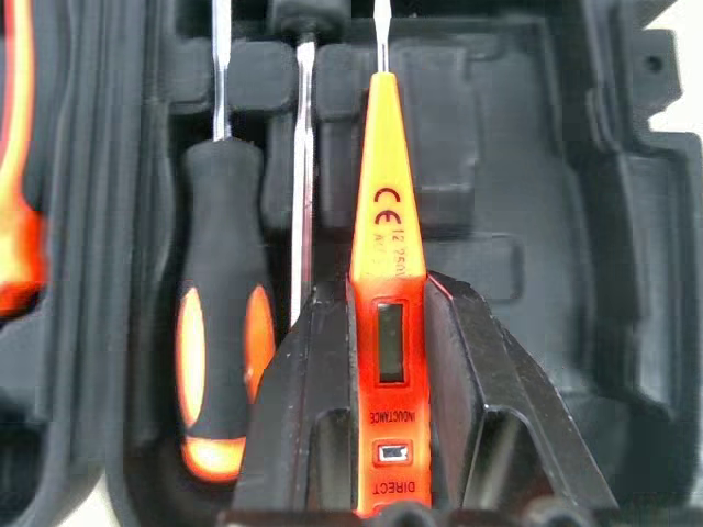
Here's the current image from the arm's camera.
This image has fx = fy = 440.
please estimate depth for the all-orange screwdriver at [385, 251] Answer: It's about 3.6 in away.
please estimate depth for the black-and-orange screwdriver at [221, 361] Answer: It's about 4.0 in away.
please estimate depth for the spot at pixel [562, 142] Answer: It's about 5.0 in away.
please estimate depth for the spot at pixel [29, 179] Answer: It's about 4.3 in away.
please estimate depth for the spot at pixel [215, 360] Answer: It's about 4.0 in away.
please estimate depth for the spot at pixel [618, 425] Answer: It's about 4.3 in away.
